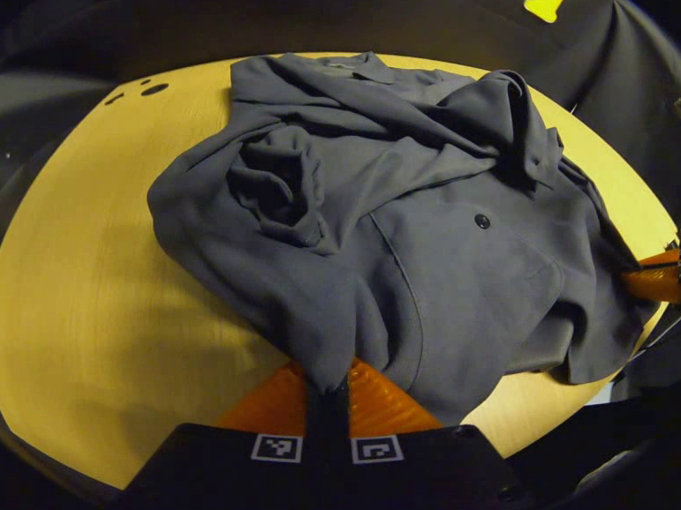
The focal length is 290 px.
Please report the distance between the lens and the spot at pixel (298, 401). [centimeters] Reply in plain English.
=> The z-distance from the camera to the spot at pixel (298, 401) is 9.6 cm.
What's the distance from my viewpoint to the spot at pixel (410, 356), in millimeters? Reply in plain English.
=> The estimated depth of the spot at pixel (410, 356) from the camera is 126 mm.
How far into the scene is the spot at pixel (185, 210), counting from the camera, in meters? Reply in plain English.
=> The spot at pixel (185, 210) appears at a camera distance of 0.151 m.
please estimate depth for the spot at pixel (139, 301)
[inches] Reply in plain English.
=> The z-distance from the camera to the spot at pixel (139, 301) is 5.7 in.
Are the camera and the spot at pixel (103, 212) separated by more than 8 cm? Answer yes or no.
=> Yes.
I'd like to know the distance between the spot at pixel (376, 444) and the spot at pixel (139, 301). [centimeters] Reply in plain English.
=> The Euclidean distance from the spot at pixel (376, 444) to the spot at pixel (139, 301) measures 16.0 cm.
